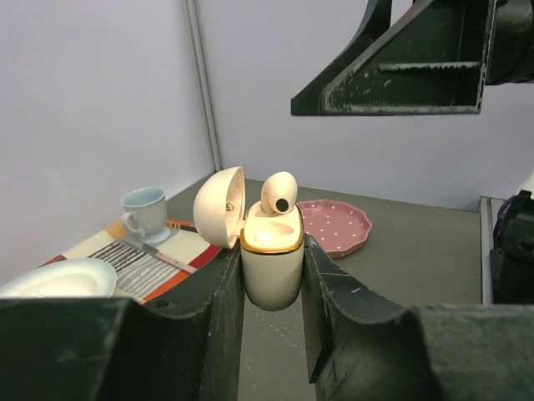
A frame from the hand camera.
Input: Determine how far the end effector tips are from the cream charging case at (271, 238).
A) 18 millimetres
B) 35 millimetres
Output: B) 35 millimetres
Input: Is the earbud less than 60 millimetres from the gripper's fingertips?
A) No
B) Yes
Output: B) Yes
